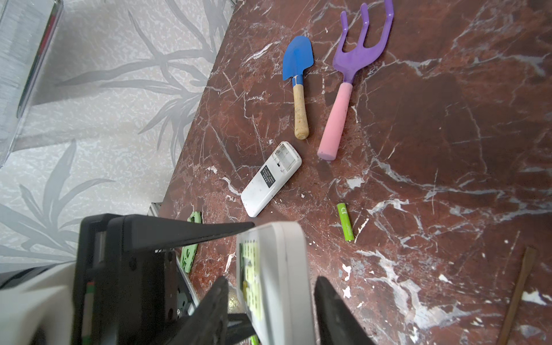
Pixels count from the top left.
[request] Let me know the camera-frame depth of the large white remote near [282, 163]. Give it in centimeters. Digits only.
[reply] 31.9
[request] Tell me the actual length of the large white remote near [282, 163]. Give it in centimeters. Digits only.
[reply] 13.3
